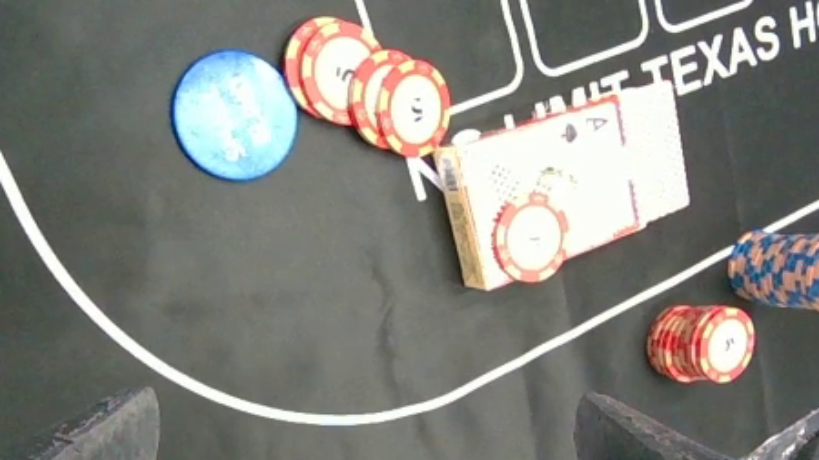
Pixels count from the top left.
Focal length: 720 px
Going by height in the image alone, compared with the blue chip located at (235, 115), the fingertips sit lower.
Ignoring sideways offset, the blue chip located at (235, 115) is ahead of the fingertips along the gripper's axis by 15.8 cm.
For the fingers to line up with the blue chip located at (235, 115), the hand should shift 5.3 cm to the left.
